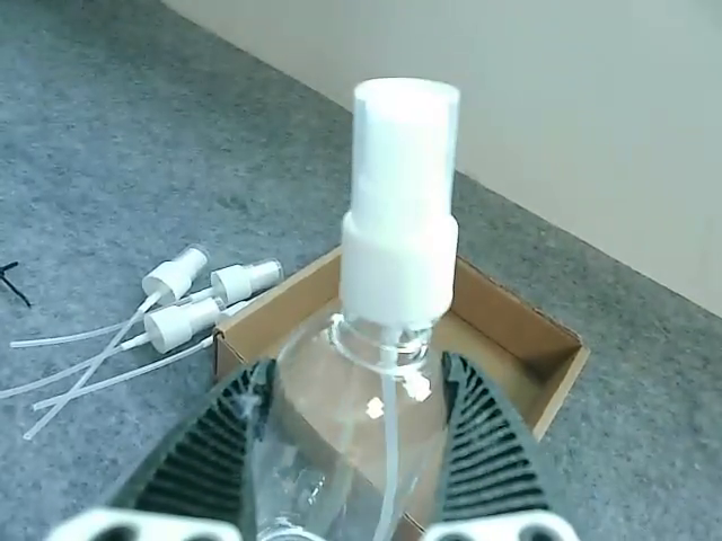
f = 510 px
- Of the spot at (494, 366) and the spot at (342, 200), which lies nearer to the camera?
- the spot at (494, 366)
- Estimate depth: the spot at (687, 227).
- around 406 millimetres
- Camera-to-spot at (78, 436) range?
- around 241 millimetres
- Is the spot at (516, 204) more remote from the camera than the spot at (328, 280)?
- yep
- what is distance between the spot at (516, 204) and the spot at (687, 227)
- around 139 millimetres
